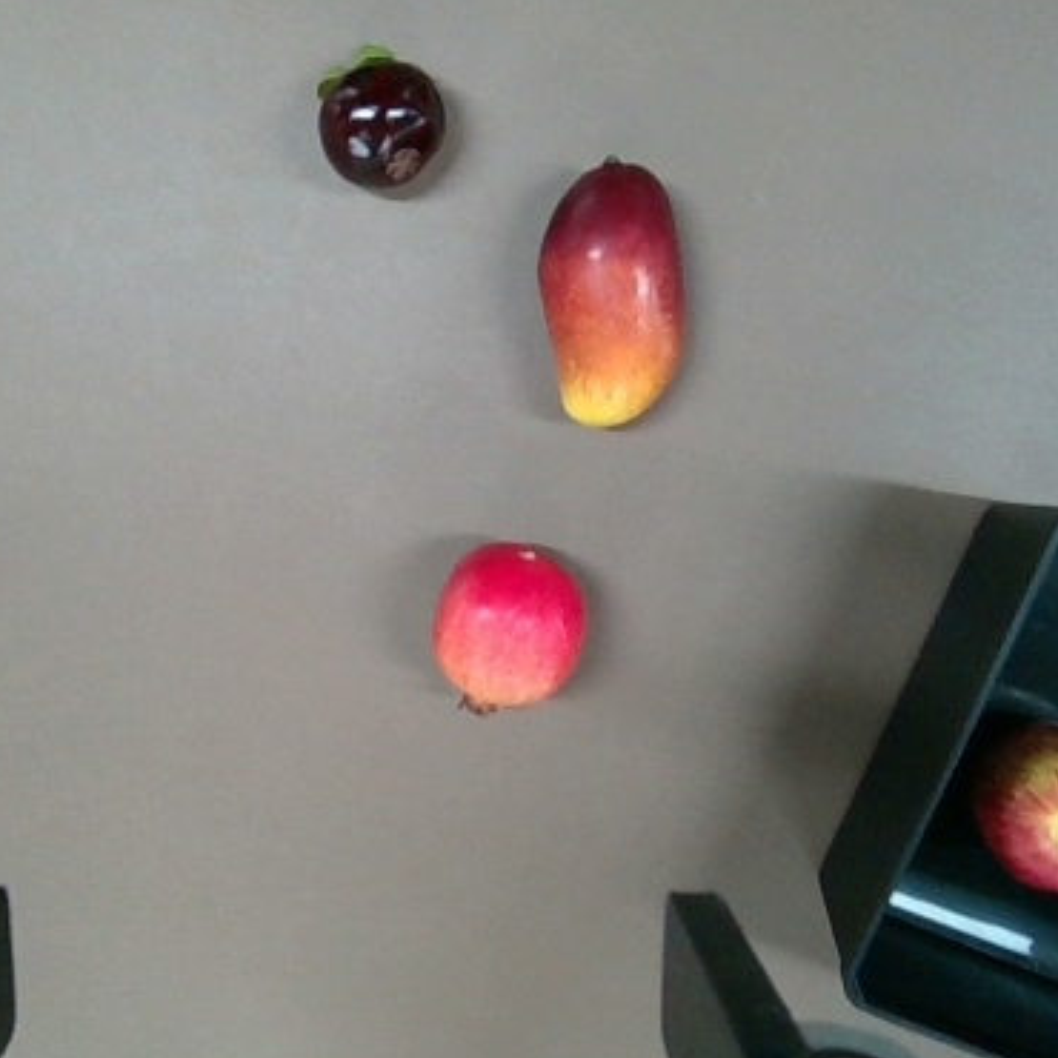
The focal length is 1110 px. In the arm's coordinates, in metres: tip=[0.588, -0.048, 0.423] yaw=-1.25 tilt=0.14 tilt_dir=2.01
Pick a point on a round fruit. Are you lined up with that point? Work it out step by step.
Round fruit: at (507, 610)
Spot straight below the gripper: (496, 578)
Error right in the image: about 0.006 m
Error up in the image: about -0.015 m
Image right, in the arm's axes = (cos(yaw), sin(yaw)) = (cos(-1.25), sin(-1.25)) = (0.315, -0.949)
Image up, in the arm's axes = (-sin(yaw), cos(yaw)) = (0.949, 0.315)
Move = error right * image right + error up * image up = 0.006 * (0.315, -0.949) + (-0.015) * (0.949, 0.315) = (-0.012, -0.010) m
New position = tip + move = (0.588, -0.048) + (-0.012, -0.010) = (0.576, -0.058) m
Distance to move = sqrt((-0.012)^2 + (-0.010)^2) = 0.016 m
Lined up (within 0.02 m)? 0.016 < 0.02, so yes
